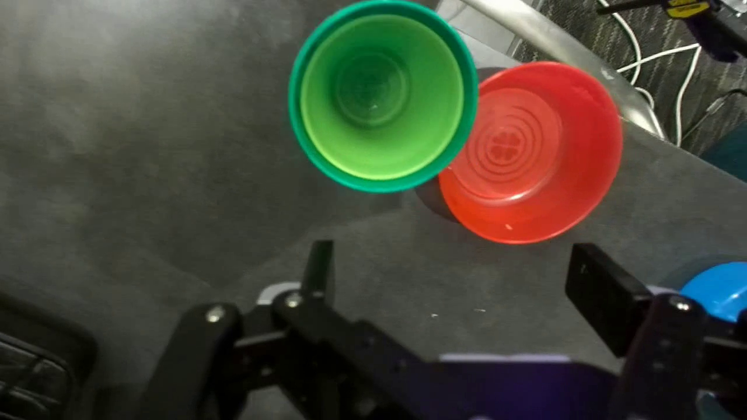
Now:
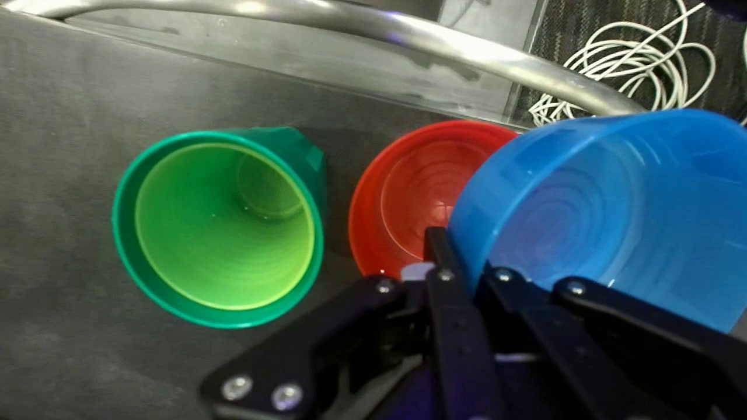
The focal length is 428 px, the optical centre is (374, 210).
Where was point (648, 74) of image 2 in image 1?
hidden
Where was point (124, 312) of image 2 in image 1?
[171, 196]
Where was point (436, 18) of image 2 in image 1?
[433, 11]
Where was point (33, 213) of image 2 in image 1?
[102, 73]
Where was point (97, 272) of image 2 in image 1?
[154, 149]
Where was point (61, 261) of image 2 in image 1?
[118, 130]
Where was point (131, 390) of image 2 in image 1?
[154, 279]
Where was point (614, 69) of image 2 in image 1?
hidden
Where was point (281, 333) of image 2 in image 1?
on the gripper
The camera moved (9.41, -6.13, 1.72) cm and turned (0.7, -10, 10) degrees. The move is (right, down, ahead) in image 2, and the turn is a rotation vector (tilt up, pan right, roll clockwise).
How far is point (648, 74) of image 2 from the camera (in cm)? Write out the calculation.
Match in image 1: hidden, so can't triangulate
Estimated depth ≈ 107.6 cm
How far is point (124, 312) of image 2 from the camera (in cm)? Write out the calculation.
Match in image 1: (171, 196)
Lens distortion: small
Corrected for the turn = (171, 196) rotated by (-0.7, 10, -10) degrees = (257, 229)
Disparity in x = 257 − 124 = 133 px
Pixels from centre = 257 − 374 = -117 px
Depth = (focal length × move right − pixels from centre × move ahead) ÷ disparity = (428 × 9.41 − (-117) × 1.72) ÷ 133 = (4027.48 − (-201.24)) ÷ 133 = 4228.72 ÷ 133 = 31.8 cm
